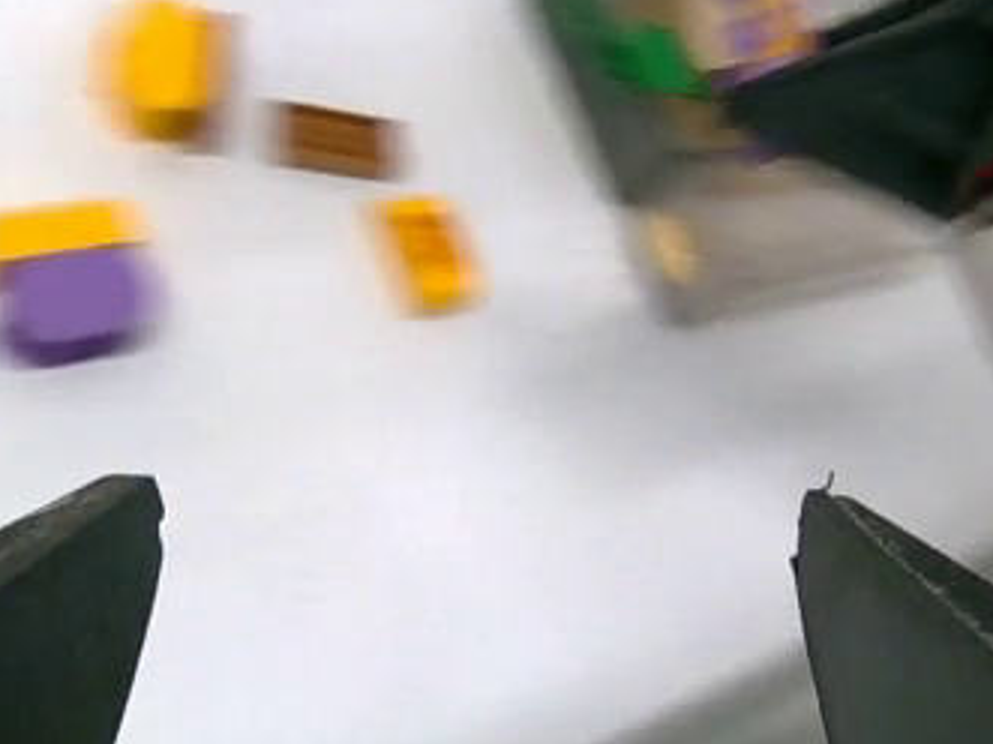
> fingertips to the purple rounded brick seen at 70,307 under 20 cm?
No.
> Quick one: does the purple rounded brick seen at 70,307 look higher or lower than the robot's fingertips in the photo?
Higher.
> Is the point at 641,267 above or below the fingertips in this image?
Above.
